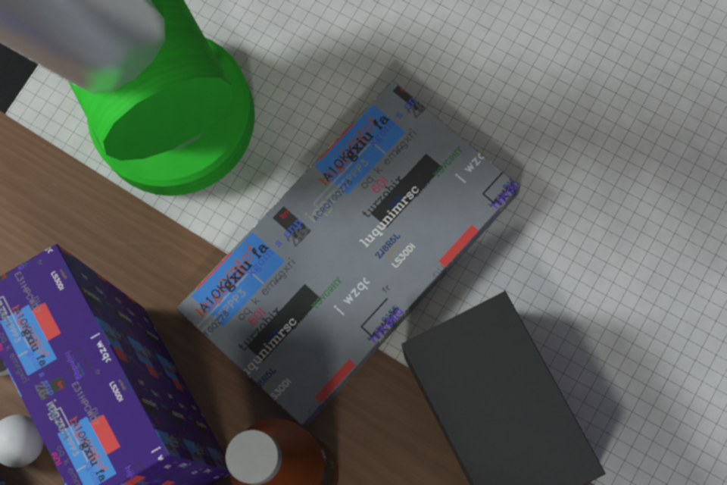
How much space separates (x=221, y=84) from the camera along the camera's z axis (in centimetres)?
80.9

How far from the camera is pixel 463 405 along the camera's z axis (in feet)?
2.660

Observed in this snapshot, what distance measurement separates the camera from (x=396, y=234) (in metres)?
0.897

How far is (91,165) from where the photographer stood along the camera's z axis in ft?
3.129

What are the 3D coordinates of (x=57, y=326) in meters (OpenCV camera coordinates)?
(-0.186, 0.051, 0.698)

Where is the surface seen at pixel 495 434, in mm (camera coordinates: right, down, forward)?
(92, 134, 805)

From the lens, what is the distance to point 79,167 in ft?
3.128

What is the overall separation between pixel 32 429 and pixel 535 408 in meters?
0.378

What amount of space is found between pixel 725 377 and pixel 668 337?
0.168 feet

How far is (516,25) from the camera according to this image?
959mm

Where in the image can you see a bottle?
(280,456)

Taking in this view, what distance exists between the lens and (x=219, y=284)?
2.943ft

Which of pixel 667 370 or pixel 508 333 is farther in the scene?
pixel 667 370

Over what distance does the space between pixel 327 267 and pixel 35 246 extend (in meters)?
0.244

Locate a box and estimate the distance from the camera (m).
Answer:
(499, 400), 0.810 m

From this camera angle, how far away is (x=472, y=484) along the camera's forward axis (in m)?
0.828

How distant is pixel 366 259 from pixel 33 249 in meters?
0.275

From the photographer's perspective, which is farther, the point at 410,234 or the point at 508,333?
the point at 410,234
